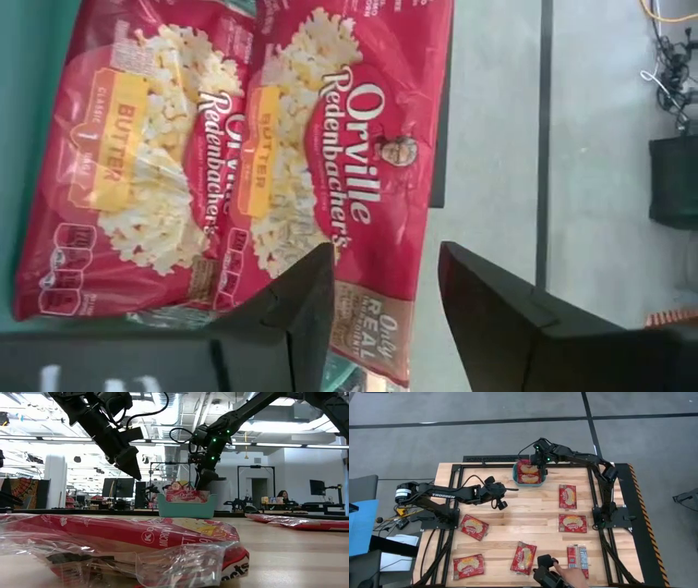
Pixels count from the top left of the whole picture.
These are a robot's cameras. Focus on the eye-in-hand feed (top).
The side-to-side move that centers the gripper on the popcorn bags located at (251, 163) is 2.3 inches left.
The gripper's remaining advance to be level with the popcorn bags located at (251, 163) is 2.5 inches.
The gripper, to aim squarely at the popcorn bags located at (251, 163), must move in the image up.
